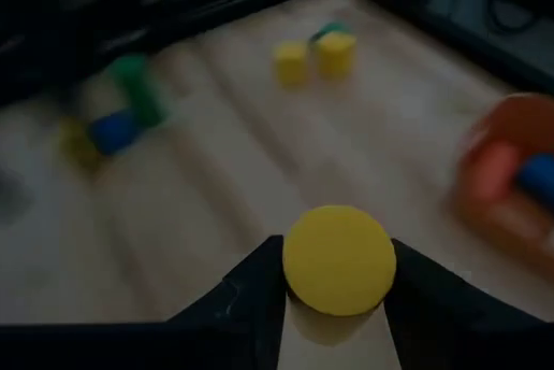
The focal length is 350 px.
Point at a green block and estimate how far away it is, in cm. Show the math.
Position in the image: (129, 70)
Edge pixels: (125, 56), (148, 127)
Apparent size = √((148 - 125)² + (127 - 56)²) = 75 px
Actual size ≈ 6.6 cm
Depth = focal length · actual size / apparent size = 350 · 6.6 / 75 = 30.8 cm
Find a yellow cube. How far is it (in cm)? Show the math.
Position in the image: (336, 43)
Edge pixels: (336, 31), (336, 77)
Apparent size = 77 - 31 = 46 px
Actual size ≈ 4.8 cm
Depth = focal length · actual size / apparent size = 350 · 4.8 / 46 = 36.5 cm
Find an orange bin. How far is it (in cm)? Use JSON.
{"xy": [531, 121], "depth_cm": 25.8}
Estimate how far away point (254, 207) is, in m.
0.288
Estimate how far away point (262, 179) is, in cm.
30.5
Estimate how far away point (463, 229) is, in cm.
26.8
